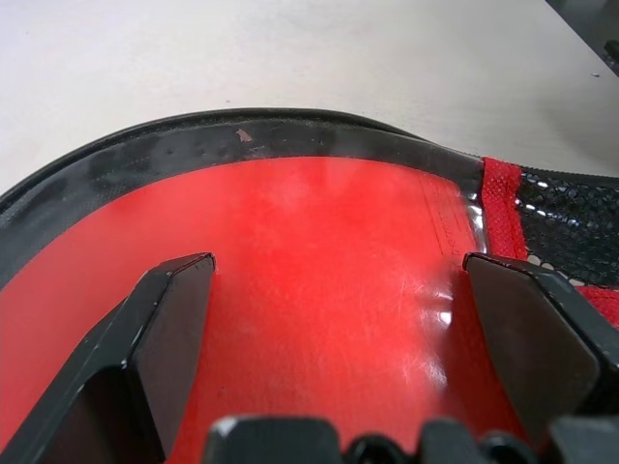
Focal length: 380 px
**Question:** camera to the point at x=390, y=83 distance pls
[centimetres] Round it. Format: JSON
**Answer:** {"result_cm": 23}

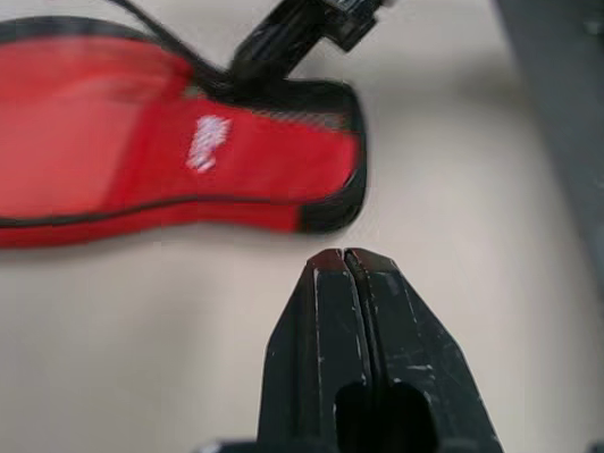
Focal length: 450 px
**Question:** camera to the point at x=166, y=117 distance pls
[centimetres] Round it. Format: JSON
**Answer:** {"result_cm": 26}

